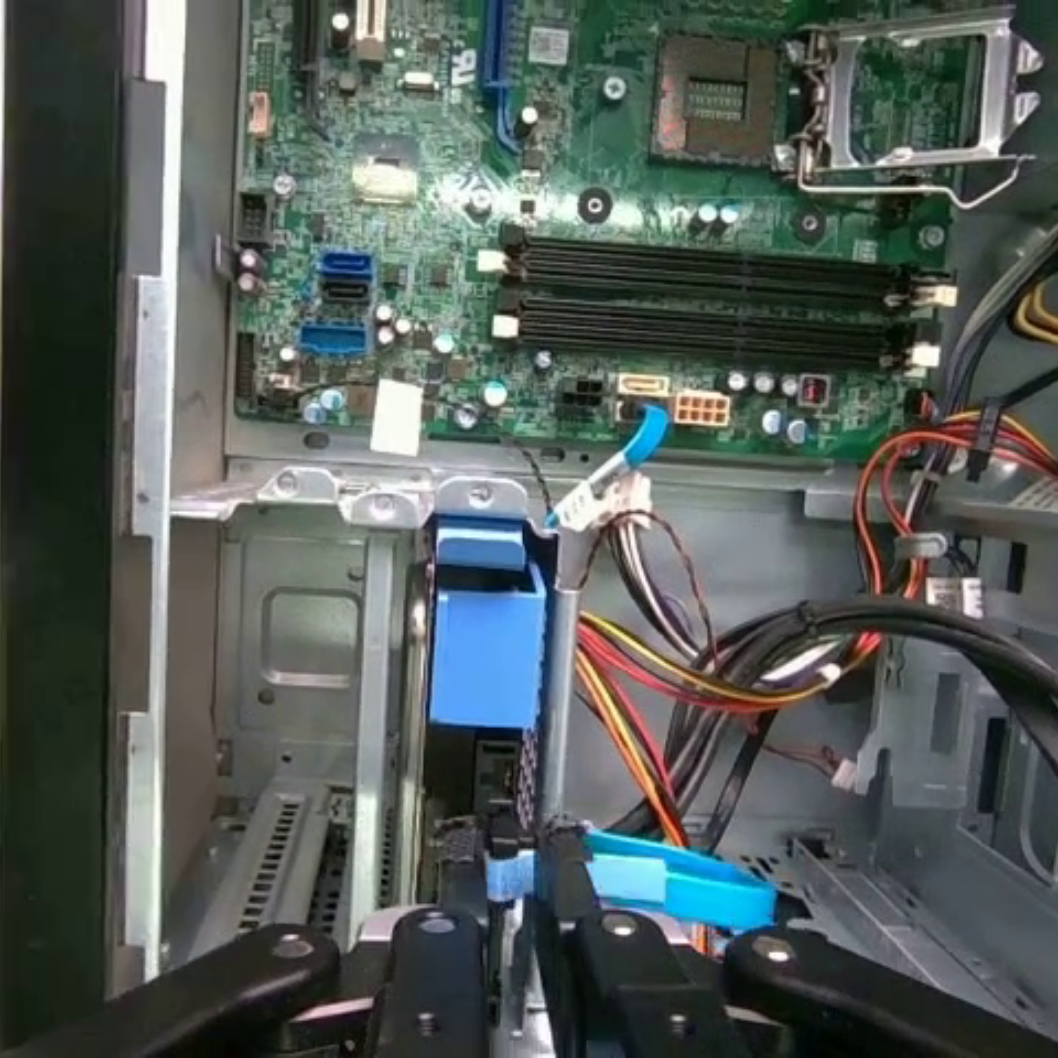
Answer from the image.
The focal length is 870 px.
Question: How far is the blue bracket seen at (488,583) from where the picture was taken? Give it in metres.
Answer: 0.170 m

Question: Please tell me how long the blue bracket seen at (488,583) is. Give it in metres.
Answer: 0.041 m

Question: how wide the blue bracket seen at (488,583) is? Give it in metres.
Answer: 0.021 m

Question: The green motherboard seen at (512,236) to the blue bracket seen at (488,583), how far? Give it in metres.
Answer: 0.162 m

